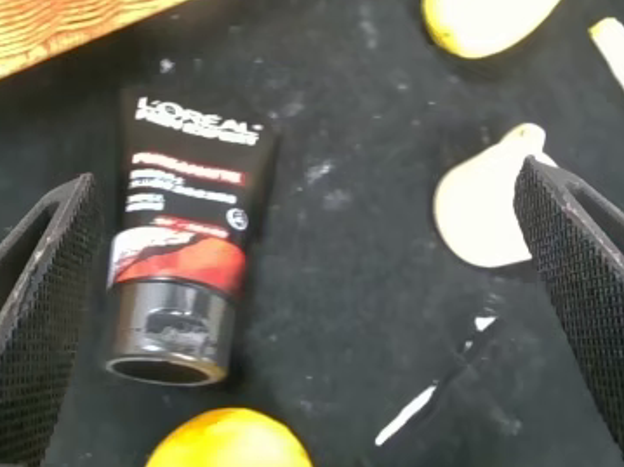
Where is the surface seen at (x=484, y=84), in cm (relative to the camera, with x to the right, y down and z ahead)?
(9.8, -8.6, 32.8)

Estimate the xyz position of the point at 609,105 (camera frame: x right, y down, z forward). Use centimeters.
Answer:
(18.4, -8.1, 36.1)

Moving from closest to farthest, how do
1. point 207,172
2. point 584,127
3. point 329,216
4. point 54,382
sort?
point 54,382
point 207,172
point 329,216
point 584,127

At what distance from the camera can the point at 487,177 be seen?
0.271m

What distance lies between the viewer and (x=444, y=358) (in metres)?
0.283

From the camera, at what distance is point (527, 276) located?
31.1cm

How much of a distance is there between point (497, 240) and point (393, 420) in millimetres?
99

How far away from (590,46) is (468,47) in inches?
4.61

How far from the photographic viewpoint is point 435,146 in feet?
1.006

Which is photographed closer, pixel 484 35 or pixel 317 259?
pixel 317 259

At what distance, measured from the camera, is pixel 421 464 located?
0.267 metres

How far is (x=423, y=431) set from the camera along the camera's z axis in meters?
0.271

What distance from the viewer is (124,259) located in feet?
0.668

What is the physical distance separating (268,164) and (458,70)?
0.440 feet

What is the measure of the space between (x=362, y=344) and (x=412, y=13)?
7.42 inches

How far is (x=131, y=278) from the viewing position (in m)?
0.198

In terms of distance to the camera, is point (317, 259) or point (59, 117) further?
point (317, 259)

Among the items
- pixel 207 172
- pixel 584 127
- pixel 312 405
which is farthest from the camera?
pixel 584 127

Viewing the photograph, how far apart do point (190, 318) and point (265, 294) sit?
0.064 m

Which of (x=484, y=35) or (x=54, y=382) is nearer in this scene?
(x=54, y=382)

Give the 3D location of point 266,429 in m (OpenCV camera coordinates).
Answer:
(-0.017, 0.071, 0.205)

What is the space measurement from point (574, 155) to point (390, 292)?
5.97 inches

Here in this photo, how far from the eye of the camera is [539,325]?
0.308m
